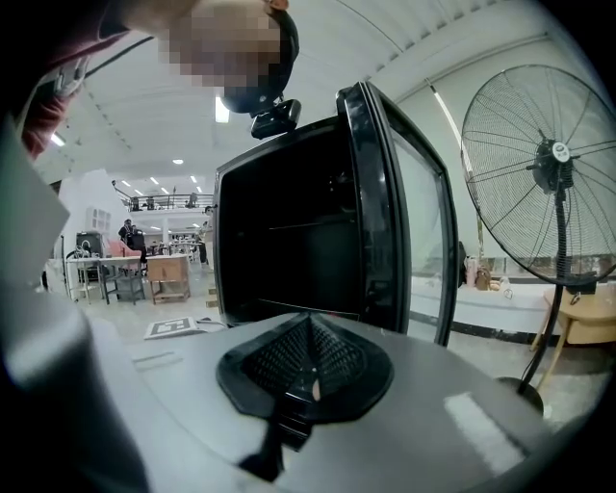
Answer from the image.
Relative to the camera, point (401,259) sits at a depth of 4.8 in.
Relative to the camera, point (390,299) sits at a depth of 4.9 in.
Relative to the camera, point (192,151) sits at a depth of 79.3 in.
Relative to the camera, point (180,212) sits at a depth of 203.4 in.
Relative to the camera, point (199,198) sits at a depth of 230.6 in.
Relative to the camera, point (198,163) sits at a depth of 87.7 in.
